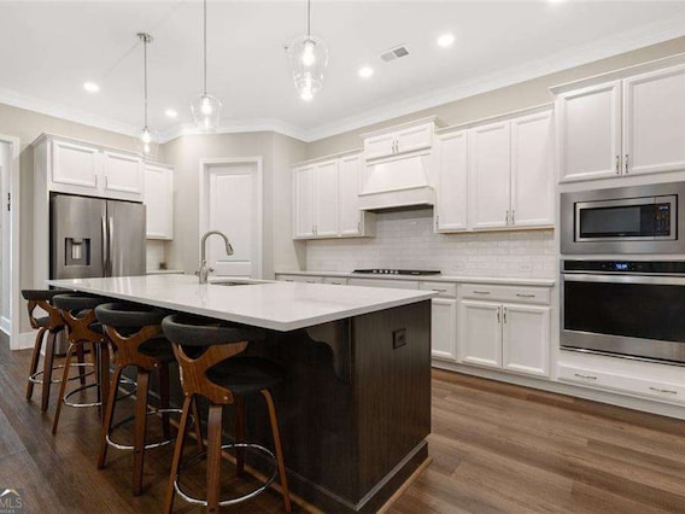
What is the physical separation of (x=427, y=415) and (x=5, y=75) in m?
5.15

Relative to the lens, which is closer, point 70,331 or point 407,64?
point 70,331

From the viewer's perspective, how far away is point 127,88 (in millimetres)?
4041

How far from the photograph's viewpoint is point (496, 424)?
2.47 m

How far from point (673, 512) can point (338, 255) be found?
4057 millimetres

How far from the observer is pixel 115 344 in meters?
1.88

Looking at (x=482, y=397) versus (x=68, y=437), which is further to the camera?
(x=482, y=397)

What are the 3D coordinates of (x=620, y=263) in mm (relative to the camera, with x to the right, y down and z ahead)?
(2042, 49, 2746)

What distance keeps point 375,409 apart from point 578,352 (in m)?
2.13

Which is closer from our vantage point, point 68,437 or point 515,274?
point 68,437

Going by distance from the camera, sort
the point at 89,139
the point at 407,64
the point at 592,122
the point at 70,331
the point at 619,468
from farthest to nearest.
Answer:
1. the point at 89,139
2. the point at 407,64
3. the point at 592,122
4. the point at 70,331
5. the point at 619,468

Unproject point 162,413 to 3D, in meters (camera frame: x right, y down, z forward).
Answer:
(-1.05, 0.91, 2.10)

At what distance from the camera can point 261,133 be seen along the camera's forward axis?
5053mm

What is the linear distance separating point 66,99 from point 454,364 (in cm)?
533

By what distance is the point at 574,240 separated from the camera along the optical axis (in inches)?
116

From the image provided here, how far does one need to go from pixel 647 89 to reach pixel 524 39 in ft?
3.48

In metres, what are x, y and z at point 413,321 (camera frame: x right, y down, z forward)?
(0.37, 0.34, 1.92)

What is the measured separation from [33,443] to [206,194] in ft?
11.9

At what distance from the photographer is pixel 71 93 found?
4.14 m

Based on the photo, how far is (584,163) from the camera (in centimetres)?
291

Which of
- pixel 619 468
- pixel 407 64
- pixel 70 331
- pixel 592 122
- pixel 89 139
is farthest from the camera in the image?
pixel 89 139

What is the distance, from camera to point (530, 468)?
1950 millimetres

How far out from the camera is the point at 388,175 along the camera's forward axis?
418 centimetres
